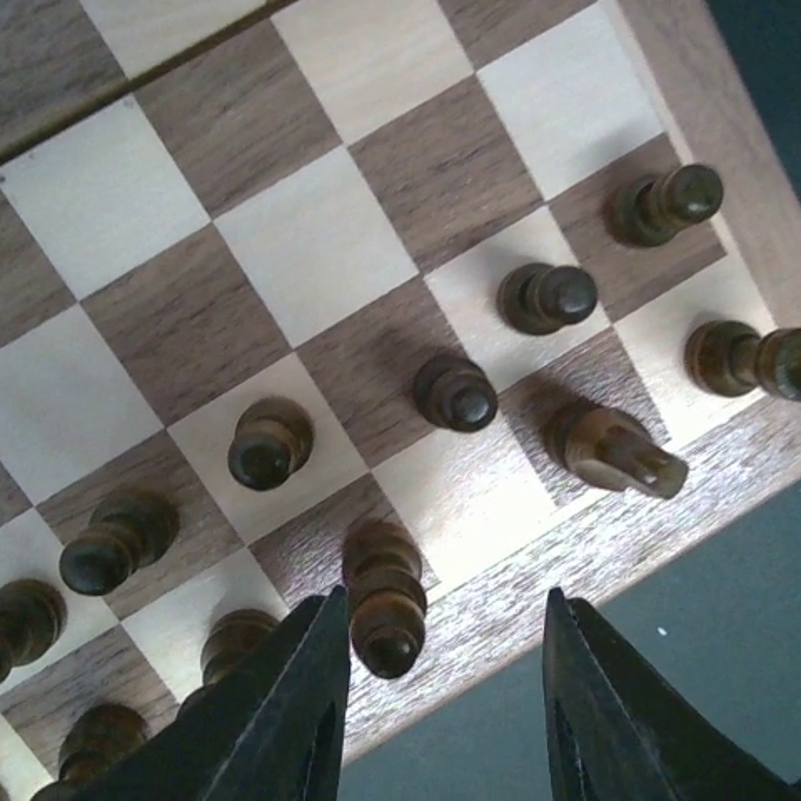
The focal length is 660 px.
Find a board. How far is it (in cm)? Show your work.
Pixel: (296, 216)
Endpoints: (133, 86), (467, 687)
Size in pixels = √((467 - 133)² + (687 - 86)²) = 688 px
Physical size ≈ 14.4 cm
Distance = focal length × physical size / size in pixels = 660 × 14.4 / 688 = 13.8 cm
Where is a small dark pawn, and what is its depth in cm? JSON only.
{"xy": [454, 396], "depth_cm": 11.4}
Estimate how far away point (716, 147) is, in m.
0.141
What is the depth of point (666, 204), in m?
0.118
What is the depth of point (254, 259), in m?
0.131
